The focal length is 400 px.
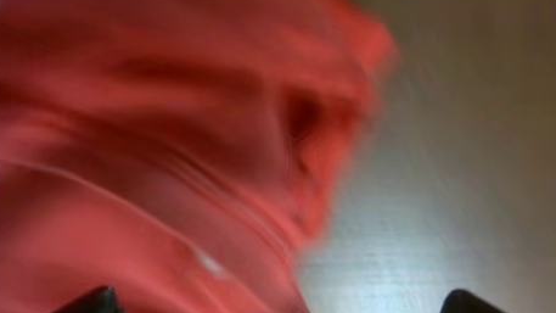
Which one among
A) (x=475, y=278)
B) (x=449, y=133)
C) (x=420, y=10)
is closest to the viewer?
(x=420, y=10)

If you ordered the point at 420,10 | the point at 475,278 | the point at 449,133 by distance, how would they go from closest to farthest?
the point at 420,10 < the point at 449,133 < the point at 475,278

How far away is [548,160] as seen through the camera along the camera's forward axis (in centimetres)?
24.5

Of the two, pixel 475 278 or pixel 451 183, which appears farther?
pixel 475 278

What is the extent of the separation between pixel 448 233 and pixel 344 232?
0.226ft

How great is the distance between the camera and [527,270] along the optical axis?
0.264 m

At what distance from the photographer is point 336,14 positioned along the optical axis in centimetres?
18.8

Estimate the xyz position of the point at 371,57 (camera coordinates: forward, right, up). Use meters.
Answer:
(0.200, 0.047, 0.050)

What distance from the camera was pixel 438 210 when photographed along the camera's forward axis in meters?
0.236

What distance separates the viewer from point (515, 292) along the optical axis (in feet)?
0.875

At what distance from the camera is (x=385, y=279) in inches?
9.44

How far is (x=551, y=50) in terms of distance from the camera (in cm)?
22.7

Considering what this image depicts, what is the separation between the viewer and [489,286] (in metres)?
0.260

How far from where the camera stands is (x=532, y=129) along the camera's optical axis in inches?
9.35

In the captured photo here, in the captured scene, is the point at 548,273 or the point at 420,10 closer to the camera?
the point at 420,10

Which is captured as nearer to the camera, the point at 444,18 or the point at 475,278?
the point at 444,18

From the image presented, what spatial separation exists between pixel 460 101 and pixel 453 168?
0.039 m

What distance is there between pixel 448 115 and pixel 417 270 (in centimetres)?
9.8

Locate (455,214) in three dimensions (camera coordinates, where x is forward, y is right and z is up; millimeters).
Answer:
(240, 109, -36)

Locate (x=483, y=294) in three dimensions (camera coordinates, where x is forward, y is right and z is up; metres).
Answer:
(0.261, 0.138, -0.092)

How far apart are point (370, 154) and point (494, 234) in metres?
0.107

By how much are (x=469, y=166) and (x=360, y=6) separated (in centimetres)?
11.4

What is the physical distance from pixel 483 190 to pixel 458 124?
48mm
